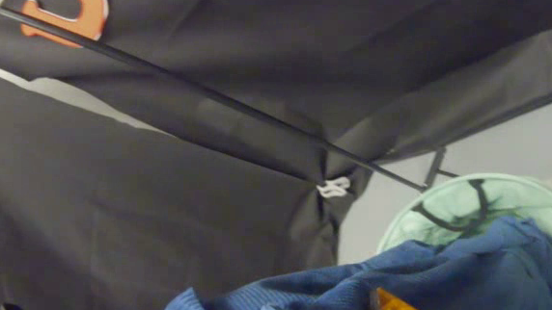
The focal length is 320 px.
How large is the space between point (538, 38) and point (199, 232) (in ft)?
4.360

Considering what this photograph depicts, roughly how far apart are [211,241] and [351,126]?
71.9cm

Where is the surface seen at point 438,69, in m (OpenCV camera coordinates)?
(0.425, -0.274, 0.726)

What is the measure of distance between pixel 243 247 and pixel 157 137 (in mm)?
621

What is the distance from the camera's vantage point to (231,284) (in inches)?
43.91

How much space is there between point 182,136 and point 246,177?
0.313 metres

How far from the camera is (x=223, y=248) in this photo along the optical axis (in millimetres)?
1159

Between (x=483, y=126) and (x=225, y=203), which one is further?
(x=225, y=203)

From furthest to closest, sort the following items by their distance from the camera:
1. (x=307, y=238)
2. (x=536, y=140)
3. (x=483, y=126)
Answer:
(x=307, y=238)
(x=483, y=126)
(x=536, y=140)

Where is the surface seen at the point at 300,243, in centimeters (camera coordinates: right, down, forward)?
(9.8, 44.1, 131.4)

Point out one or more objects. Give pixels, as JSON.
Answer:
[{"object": "blue clothes", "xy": [450, 292]}]

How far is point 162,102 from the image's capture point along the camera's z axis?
2.637 ft

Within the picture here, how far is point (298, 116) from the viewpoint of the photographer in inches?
38.75

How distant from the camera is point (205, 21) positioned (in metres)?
0.597

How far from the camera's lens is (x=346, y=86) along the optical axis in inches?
32.43

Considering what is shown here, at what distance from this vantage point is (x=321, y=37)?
64.4 cm

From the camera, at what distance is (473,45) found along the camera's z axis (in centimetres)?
61.3

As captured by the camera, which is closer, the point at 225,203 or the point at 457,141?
the point at 457,141
